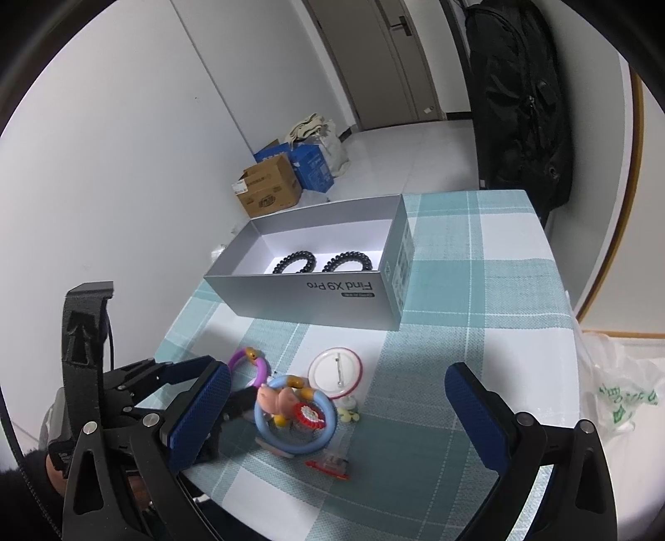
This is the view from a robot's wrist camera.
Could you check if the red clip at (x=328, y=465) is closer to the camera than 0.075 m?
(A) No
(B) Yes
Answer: A
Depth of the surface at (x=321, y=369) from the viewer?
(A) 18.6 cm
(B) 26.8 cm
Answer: A
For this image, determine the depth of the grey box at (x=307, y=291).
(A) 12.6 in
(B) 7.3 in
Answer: B
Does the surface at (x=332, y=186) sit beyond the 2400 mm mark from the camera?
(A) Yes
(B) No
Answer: B
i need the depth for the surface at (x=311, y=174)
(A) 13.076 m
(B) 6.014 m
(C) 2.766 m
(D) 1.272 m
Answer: D
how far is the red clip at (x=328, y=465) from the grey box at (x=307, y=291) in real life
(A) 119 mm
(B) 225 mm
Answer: A
